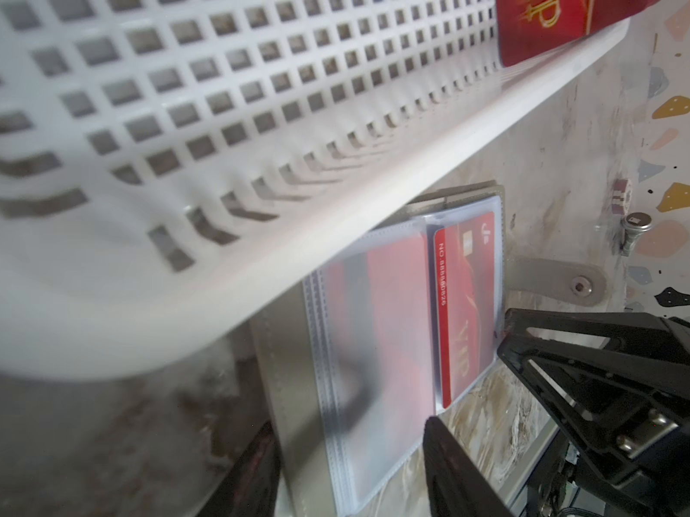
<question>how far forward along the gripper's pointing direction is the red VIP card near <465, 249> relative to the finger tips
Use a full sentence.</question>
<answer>The remaining forward travel before the fingers are even with the red VIP card near <465, 249> is 0.07 m.</answer>
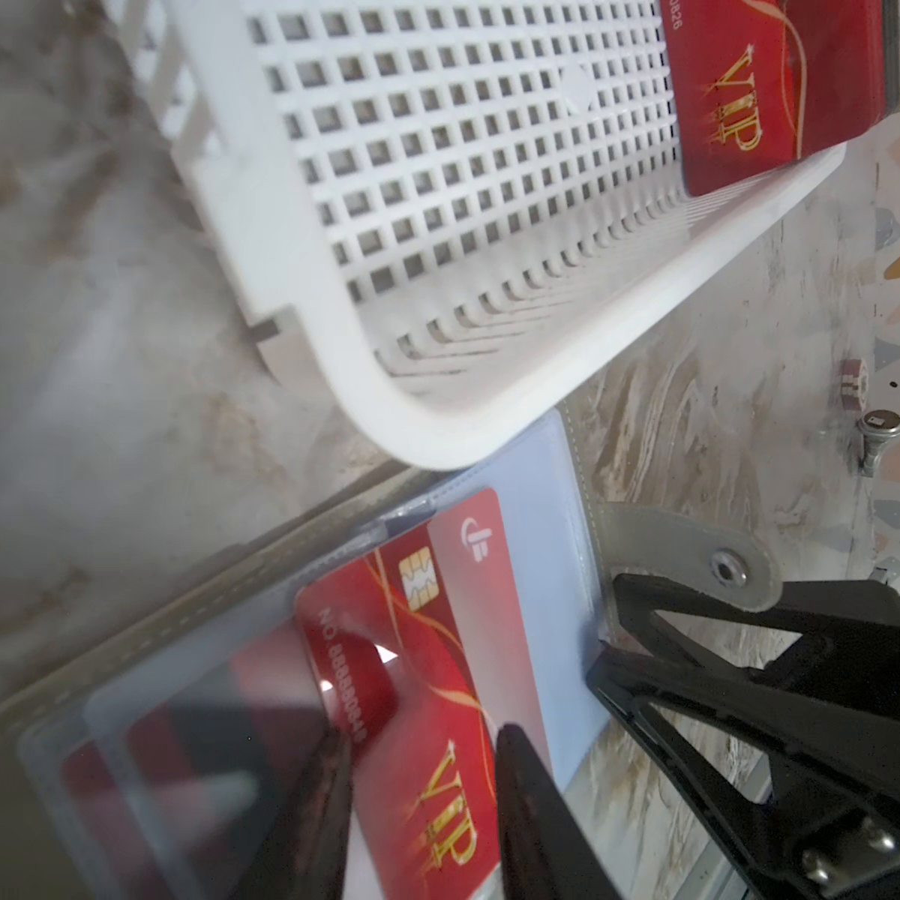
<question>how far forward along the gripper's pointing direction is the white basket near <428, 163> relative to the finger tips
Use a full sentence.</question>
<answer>The remaining forward travel before the fingers are even with the white basket near <428, 163> is 0.07 m.</answer>
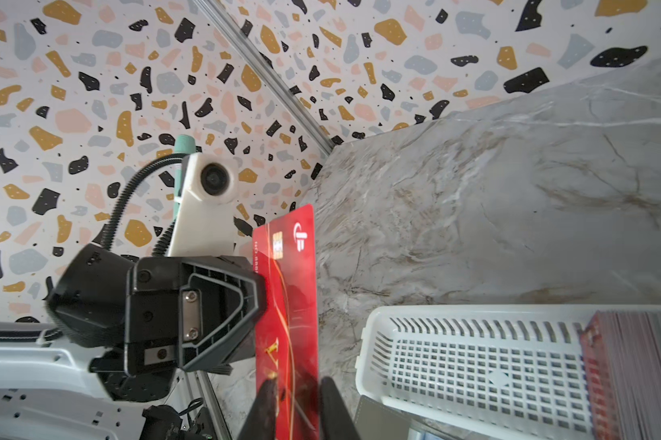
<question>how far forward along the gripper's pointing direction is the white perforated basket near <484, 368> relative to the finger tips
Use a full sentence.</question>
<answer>The remaining forward travel before the fingers are even with the white perforated basket near <484, 368> is 0.13 m.</answer>
